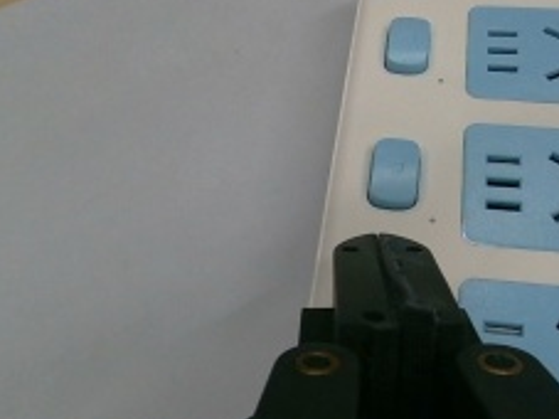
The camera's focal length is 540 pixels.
Tell me how wide the blue rocker switch @ (395, 154) is. 1 centimeter.
